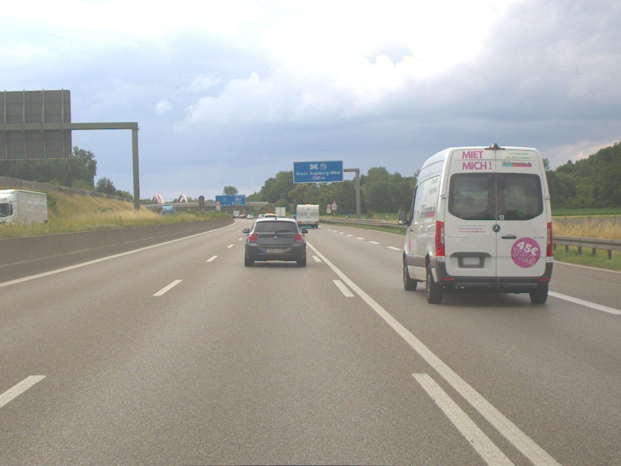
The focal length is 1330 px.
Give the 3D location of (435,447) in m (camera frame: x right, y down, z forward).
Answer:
(0.82, 1.39, 8.71)

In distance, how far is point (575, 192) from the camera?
20716 mm

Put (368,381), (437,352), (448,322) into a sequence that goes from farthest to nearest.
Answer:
(448,322) → (437,352) → (368,381)

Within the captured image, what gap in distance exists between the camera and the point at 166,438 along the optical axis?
8967 mm

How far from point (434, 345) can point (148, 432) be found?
21.2 feet

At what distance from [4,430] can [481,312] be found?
12.1 meters

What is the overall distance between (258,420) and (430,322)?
29.5ft

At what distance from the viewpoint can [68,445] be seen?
8725 millimetres

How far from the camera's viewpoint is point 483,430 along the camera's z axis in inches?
369

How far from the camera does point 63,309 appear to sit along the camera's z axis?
20563mm

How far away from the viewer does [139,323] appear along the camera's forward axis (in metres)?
18.2

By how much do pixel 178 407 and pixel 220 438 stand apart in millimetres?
1400

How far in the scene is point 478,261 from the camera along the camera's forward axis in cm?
2051

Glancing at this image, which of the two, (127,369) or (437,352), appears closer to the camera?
(127,369)

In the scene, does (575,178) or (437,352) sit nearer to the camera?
(437,352)

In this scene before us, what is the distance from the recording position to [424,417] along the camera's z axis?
392 inches

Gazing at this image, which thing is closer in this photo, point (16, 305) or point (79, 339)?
point (79, 339)

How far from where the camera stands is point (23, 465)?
26.1 ft

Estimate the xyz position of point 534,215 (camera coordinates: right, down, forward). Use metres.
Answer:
(3.48, -0.27, 20.74)

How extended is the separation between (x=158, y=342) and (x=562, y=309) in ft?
26.5

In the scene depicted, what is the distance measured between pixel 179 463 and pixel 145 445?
2.28 feet

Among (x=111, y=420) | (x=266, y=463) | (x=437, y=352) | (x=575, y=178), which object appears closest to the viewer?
(x=266, y=463)

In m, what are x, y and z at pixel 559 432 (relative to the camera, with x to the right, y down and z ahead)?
(1.74, 1.38, 9.34)
